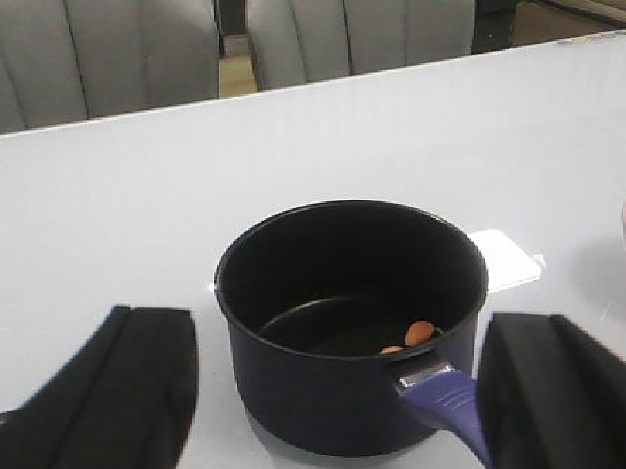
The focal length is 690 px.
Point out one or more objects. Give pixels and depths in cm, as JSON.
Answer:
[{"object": "pot", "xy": [337, 410], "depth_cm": 39.0}]

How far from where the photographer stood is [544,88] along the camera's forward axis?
0.898m

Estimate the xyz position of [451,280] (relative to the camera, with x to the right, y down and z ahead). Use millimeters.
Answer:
(92, 31, 461)

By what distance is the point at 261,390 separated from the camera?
41.5 cm

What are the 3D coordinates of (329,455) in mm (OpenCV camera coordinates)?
(10, 131, 421)

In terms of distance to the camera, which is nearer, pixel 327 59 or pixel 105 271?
pixel 105 271

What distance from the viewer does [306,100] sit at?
89.9 centimetres

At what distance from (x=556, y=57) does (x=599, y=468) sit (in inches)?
39.53

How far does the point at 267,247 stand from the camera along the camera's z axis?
0.484 meters

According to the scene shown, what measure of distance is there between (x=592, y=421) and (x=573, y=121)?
0.783m

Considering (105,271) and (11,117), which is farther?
(11,117)

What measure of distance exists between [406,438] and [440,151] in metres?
0.414

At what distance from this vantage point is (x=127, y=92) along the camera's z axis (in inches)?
48.56

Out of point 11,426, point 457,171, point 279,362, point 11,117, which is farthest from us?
point 11,117

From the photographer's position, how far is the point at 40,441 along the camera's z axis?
82 mm

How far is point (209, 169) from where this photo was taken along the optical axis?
75.1 centimetres

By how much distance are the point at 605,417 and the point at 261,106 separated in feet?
2.716

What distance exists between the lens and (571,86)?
0.894 metres
